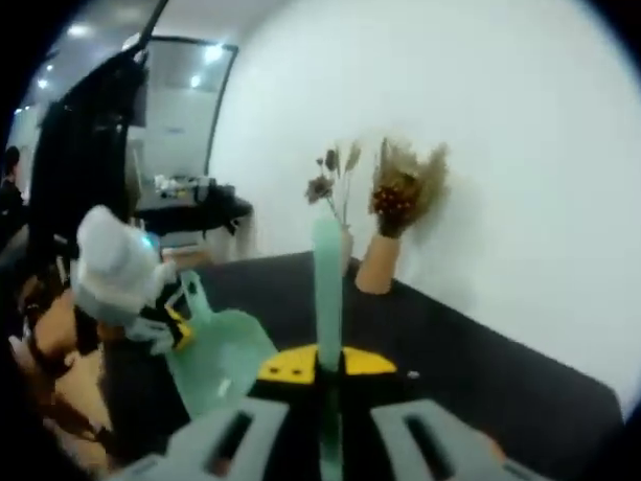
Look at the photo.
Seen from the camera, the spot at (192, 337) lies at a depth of 21.1 cm.
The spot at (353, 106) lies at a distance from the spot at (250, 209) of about 80.0 cm.
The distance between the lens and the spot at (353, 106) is 64.1 cm.
